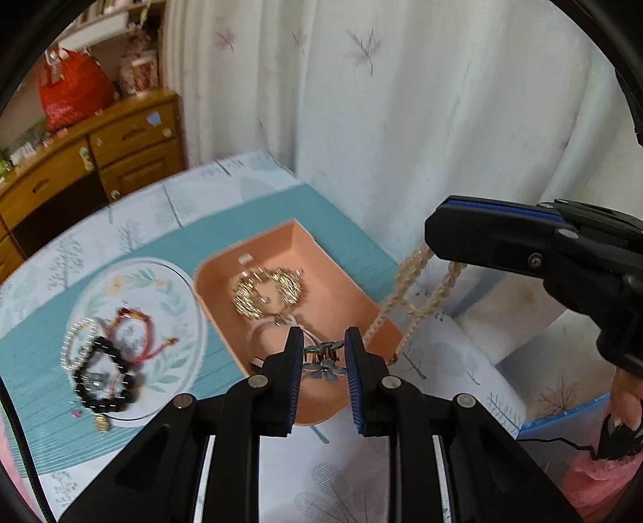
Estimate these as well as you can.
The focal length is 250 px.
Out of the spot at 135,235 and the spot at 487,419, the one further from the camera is the spot at 135,235.
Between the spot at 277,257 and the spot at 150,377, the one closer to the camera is the spot at 150,377.
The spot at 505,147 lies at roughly 17.4 centimeters from the camera.
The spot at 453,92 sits 18.8 centimeters from the camera.
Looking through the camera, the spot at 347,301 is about 25.1 centimeters away.
